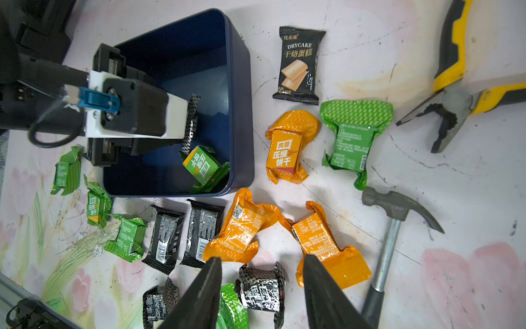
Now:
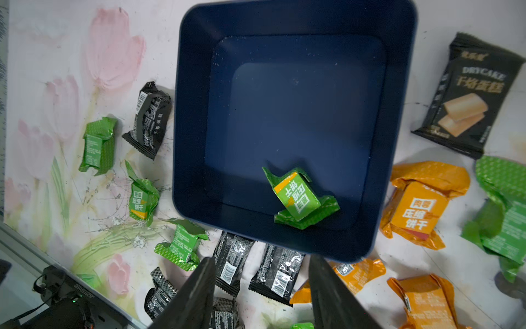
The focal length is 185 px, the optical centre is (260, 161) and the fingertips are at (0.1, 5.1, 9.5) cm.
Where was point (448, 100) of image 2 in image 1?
[284, 68]
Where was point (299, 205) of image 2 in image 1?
[203, 171]
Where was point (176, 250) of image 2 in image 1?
[121, 243]
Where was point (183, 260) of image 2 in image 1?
[127, 252]
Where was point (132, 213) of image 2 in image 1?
[89, 220]
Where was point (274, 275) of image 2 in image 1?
[197, 244]
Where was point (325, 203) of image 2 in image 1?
[223, 166]
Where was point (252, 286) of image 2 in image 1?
[183, 262]
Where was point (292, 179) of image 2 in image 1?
[195, 152]
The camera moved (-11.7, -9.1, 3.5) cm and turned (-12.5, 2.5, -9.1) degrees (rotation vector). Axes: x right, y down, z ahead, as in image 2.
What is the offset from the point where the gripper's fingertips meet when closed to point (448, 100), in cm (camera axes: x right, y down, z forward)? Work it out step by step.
Match in image 1: (284, 68)
Lens distortion: small
Corrected for the turn = (284, 68) rotated by (12.5, -2.5, 9.1) degrees = (299, 17)
Parallax in x = 299 − 448 = -149 px
Pixels from centre = 299 − 260 = 39 px
Depth = (focal length × move right − pixels from centre × move ahead) / parallax = (185 × (-11.7) − 39 × 3.5) / (-149) = (-2164.5 − 136.5) / (-149) = -2301 / (-149) = 15.4 cm
Right of the camera ≈ 15.8 cm
Down from the camera ≈ -4.8 cm
Offset = (right, down, depth) − fingertips = (15.8, -4.8, 15.4) − (0.1, 5.1, 9.5) = (15.7, -9.9, 5.9) cm
Between the fingers? no
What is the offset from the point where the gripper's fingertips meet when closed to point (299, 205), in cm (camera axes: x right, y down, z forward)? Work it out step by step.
Match in image 1: (203, 171)
Lens distortion: small
Corrected for the turn = (203, 171) rotated by (12.5, -2.5, 9.1) degrees = (195, 120)
Parallax in x = 195 − 299 = -104 px
Pixels from centre = 195 − 260 = -65 px
Depth = (focal length × move right − pixels from centre × move ahead) / parallax = (185 × (-11.7) − (-65) × 3.5) / (-104) = (-2164.5 − (-227.5)) / (-104) = -1937 / (-104) = 18.6 cm
Right of the camera ≈ 4.0 cm
Down from the camera ≈ 4.1 cm
Offset = (right, down, depth) − fingertips = (4.0, 4.1, 18.6) − (0.1, 5.1, 9.5) = (3.9, -1.0, 9.1) cm
Between the fingers? no
